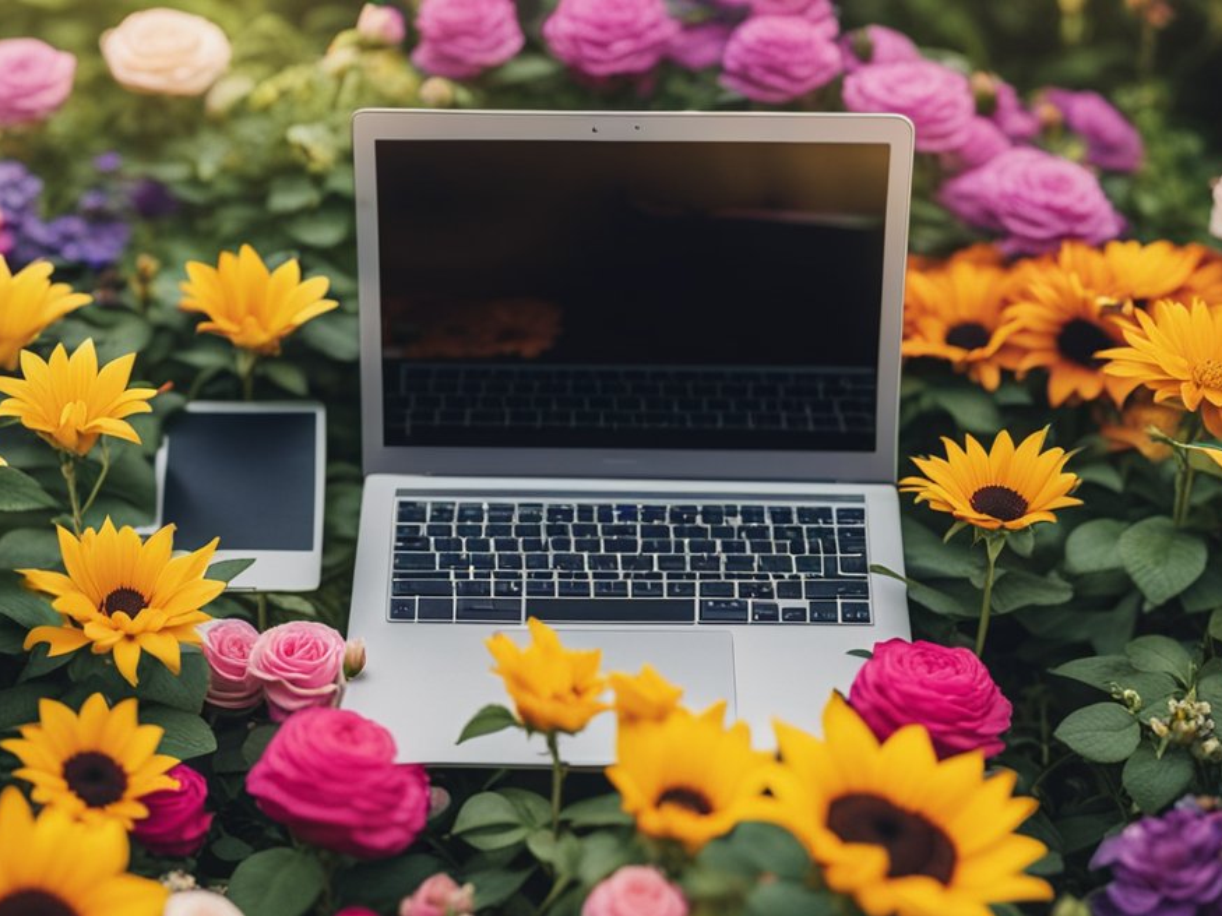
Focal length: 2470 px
[INFO] the laptop seen at (627,409) est. width: 0.3 m
[INFO] the sunflower seen at (904,825) compared to the laptop screen, nearer: The sunflower
[INFO] distance from camera to the laptop seen at (627,409): 1.5 m
[INFO] length estimate for the laptop keyboard: 0.3 m
